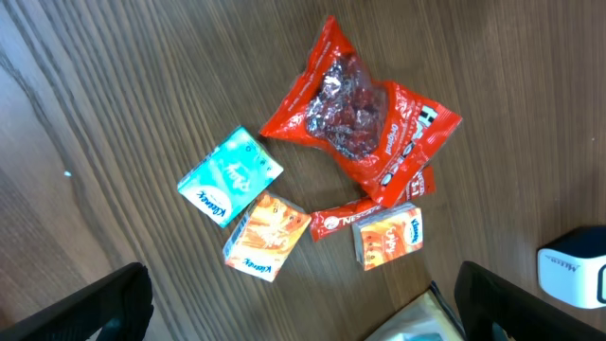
the packet seen at (x=275, y=222) real width: 2.1 in
straight-line distance the red candy bag seen at (x=354, y=116) to the packet seen at (x=275, y=222): 4.6 in
